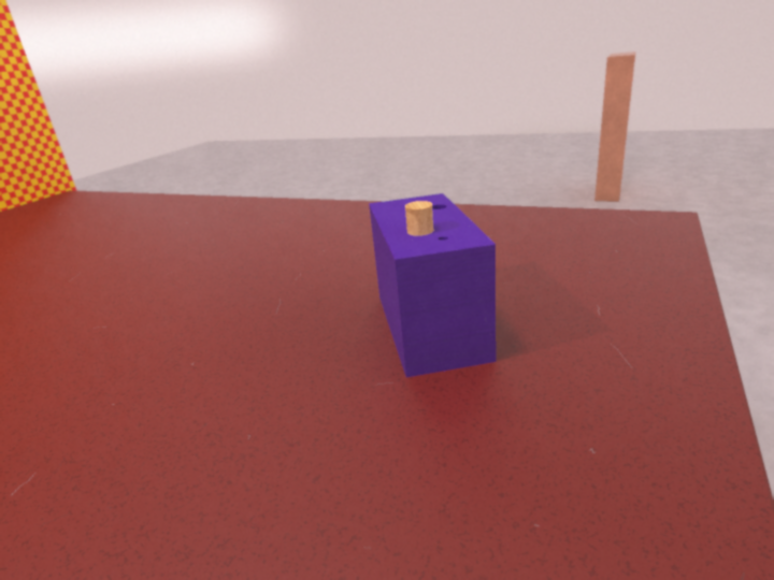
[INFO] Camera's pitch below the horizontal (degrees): 26
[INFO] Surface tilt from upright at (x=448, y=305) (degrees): 0
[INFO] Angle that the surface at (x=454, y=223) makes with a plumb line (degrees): 90
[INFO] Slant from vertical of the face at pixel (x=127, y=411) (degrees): 90
